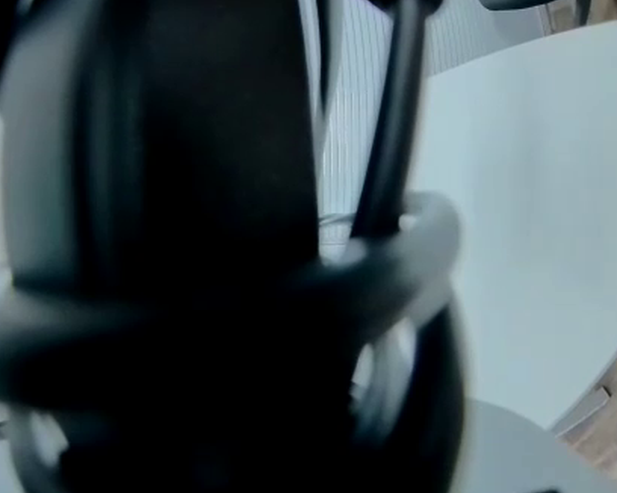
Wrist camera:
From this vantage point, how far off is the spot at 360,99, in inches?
The range from the camera to the spot at 360,99 is 21.7 in.
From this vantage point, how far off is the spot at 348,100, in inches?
The range from the camera to the spot at 348,100 is 21.8 in.
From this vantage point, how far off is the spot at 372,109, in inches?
The range from the camera to the spot at 372,109 is 22.2 in.
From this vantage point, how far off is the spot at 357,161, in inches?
The range from the camera to the spot at 357,161 is 24.2 in.
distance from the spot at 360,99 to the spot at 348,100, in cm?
The straight-line distance between the spot at 360,99 and the spot at 348,100 is 3.3 cm.
